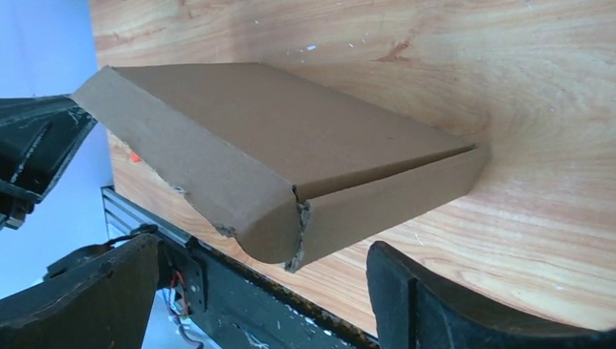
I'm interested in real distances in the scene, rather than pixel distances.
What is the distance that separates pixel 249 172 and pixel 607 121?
0.512 feet

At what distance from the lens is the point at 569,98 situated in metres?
0.195

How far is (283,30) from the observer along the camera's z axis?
0.325 m

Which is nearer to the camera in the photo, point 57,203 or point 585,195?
point 585,195

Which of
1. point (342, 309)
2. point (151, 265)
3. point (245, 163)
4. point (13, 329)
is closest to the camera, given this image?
point (13, 329)

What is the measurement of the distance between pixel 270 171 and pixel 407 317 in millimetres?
73

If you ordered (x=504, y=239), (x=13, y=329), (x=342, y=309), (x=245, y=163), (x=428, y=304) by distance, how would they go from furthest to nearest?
(x=342, y=309)
(x=504, y=239)
(x=245, y=163)
(x=428, y=304)
(x=13, y=329)

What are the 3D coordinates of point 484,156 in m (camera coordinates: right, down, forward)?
(0.092, -0.009, 0.224)

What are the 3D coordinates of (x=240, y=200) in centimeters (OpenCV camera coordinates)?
(-2.3, 0.9, 14.0)

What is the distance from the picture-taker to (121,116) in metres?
0.206

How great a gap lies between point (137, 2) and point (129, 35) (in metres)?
0.054

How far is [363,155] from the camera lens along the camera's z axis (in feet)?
0.592

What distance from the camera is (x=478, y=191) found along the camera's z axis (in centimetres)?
23.2

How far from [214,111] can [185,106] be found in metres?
0.015

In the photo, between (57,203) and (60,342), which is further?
(57,203)

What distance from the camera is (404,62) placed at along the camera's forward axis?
0.830 feet

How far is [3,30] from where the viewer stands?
623 millimetres

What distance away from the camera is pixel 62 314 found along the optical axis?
0.254ft

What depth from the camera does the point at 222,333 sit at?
48.9 cm

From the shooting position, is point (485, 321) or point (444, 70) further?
point (444, 70)

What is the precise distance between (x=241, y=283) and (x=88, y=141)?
48.9 centimetres

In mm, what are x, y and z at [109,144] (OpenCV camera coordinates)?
(-349, -52, 698)

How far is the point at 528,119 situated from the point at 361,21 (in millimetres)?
119
